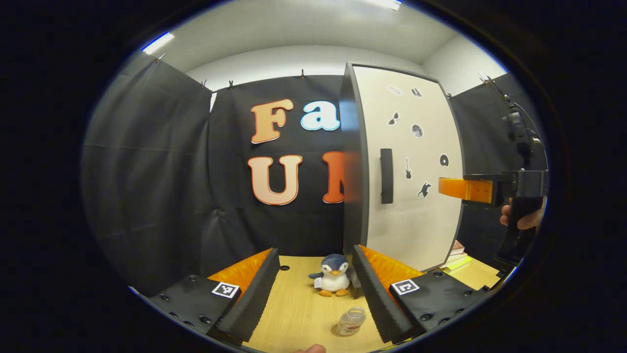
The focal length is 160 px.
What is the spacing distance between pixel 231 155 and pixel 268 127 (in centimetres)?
23.8

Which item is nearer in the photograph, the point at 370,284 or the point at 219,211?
the point at 370,284

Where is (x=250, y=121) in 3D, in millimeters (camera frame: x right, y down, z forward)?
(-310, -326, 695)

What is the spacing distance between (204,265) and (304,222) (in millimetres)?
718

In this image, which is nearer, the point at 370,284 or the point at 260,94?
the point at 370,284

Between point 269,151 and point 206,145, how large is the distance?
0.35 m

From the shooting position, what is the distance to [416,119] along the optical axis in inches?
12.20

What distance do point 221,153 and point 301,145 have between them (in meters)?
0.41

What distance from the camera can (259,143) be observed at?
2.304 ft

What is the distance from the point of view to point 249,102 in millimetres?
691

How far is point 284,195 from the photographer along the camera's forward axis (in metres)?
0.72

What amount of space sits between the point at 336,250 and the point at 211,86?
133.8cm

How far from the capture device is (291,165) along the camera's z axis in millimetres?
724

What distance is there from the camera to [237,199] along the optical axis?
0.69 metres

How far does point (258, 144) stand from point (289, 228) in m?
0.49

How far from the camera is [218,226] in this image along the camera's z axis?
0.68 metres

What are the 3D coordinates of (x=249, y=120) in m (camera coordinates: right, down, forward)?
(-0.316, -0.335, 0.693)

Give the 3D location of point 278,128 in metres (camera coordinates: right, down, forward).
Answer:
(-0.166, -0.282, 0.715)

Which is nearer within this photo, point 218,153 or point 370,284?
point 370,284

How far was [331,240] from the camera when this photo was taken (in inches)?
30.52

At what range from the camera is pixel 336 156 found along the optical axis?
2.359ft
